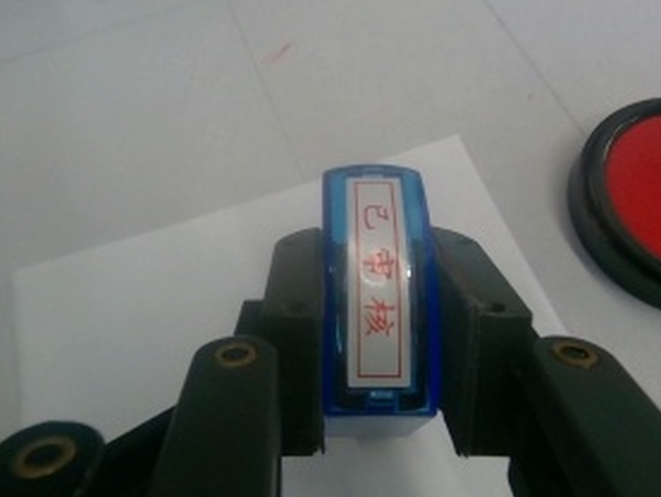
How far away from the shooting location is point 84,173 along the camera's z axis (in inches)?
6.87

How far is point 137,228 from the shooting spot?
0.542ft

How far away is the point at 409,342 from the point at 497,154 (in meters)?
0.103

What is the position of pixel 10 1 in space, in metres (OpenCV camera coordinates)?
(-0.132, -0.102, 0.211)

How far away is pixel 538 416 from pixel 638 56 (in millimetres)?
171

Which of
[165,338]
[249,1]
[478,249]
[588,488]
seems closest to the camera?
[588,488]

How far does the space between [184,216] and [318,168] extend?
4.6 cm

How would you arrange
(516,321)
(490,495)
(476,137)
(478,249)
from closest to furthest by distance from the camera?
(516,321)
(478,249)
(490,495)
(476,137)

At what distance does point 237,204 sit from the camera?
16.7 centimetres

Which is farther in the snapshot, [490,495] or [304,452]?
[490,495]

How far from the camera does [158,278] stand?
0.157 metres

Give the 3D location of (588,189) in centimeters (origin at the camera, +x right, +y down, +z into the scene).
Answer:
(7.5, -1.7, 15.0)

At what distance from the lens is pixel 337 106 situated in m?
0.181

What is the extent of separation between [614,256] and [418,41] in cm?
10.3

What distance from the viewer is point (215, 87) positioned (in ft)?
0.614

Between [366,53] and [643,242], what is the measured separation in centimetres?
11.2

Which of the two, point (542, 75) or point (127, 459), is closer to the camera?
point (127, 459)

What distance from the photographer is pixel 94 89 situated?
189 millimetres

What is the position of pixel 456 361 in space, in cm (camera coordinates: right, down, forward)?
(2.0, 1.8, 8.1)

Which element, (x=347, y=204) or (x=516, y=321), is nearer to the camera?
(x=516, y=321)

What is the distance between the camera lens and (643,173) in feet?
0.495

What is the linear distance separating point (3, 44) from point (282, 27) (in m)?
0.111

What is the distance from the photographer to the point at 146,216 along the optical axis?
0.167 m
